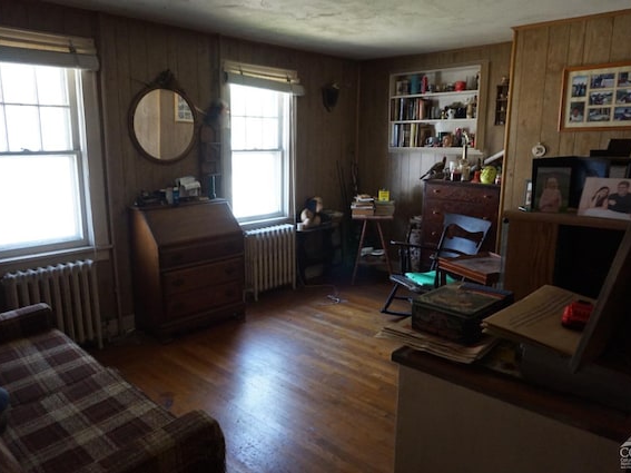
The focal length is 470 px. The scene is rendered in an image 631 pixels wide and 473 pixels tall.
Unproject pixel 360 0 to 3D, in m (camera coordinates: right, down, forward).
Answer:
(0.28, -1.50, 2.97)

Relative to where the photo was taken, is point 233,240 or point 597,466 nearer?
point 597,466

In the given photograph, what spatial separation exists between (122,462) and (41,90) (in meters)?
2.69

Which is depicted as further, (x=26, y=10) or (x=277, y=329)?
(x=277, y=329)

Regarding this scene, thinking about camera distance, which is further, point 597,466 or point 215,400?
point 215,400

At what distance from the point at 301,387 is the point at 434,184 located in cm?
257

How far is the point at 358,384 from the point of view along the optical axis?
289cm

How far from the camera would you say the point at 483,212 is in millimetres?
4302

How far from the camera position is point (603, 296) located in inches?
28.5

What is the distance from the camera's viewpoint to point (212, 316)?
3.68 meters

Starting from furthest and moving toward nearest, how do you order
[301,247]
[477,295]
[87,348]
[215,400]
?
[301,247]
[87,348]
[215,400]
[477,295]

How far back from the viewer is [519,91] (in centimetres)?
378

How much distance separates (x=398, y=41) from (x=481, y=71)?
84cm

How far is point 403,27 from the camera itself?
12.2 ft

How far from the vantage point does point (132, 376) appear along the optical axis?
2953mm

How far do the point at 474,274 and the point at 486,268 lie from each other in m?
0.08

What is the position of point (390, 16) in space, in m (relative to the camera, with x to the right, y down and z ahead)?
(0.53, -1.58, 3.36)

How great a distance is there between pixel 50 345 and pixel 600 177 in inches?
97.7

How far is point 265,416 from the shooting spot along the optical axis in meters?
2.55

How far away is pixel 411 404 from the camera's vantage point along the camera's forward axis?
1.02m

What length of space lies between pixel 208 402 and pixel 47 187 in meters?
1.86

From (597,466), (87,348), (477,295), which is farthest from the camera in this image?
(87,348)

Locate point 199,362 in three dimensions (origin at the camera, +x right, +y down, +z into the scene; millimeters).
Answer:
(-789, 857, 3162)
